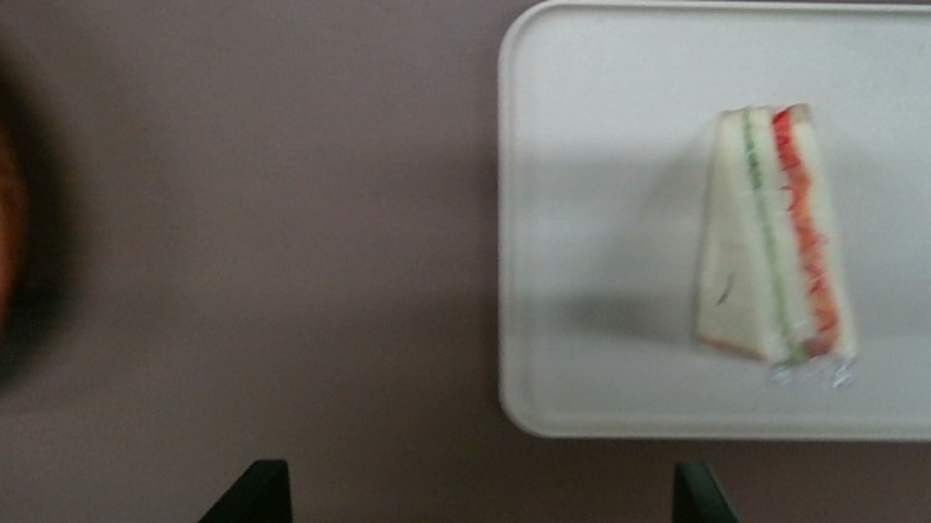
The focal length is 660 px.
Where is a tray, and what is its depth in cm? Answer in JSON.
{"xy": [566, 220], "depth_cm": 38.8}
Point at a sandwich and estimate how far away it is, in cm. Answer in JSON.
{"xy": [772, 241], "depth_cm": 32.0}
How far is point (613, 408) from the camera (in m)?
0.428
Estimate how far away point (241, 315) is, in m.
0.411
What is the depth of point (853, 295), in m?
0.402
